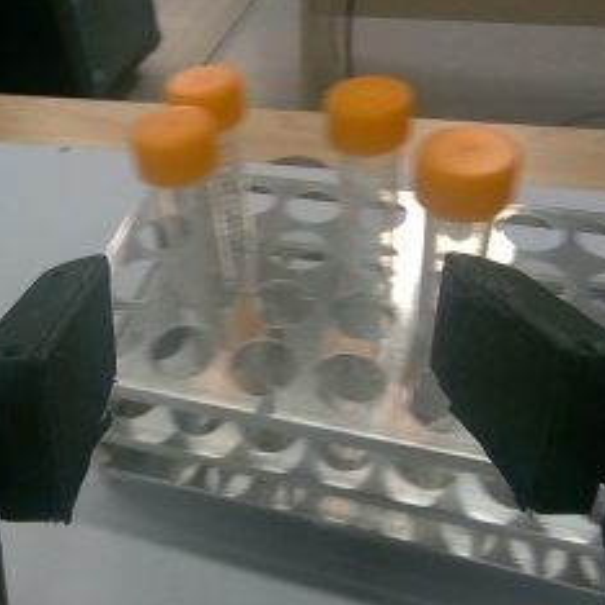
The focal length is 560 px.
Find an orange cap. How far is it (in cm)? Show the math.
Position in the image: (371, 99)
Edges: (329, 115), (409, 115)
Span in the image = 409 - 329 = 80 px
True span ≈ 1.9 cm
Depth = focal length * true span / span in the image = 560 * 1.9 / 80 = 13.3 cm
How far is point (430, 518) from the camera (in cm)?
15.4
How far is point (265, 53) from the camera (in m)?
2.05
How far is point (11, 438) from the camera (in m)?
0.07
